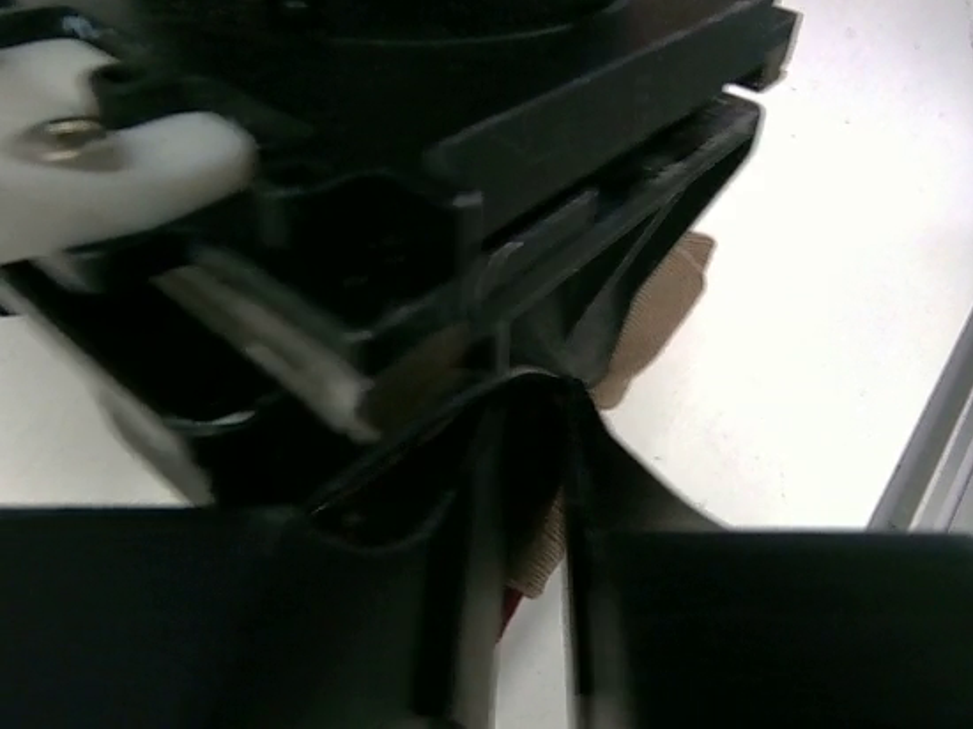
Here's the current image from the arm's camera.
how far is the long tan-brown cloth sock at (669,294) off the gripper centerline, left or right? right by 3 cm
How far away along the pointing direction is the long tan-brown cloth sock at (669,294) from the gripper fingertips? about 4 cm
